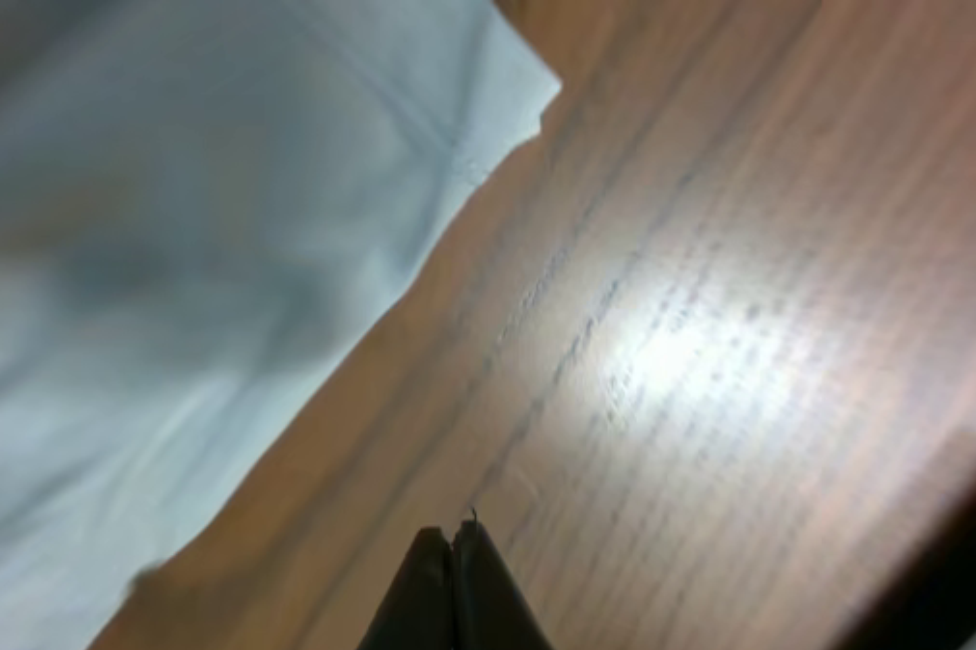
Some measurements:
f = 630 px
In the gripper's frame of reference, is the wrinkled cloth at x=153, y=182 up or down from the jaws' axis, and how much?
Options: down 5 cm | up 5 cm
up 5 cm
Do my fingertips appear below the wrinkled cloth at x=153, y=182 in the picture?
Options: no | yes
yes
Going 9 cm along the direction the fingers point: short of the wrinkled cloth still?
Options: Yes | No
No
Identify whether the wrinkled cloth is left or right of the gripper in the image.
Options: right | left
left
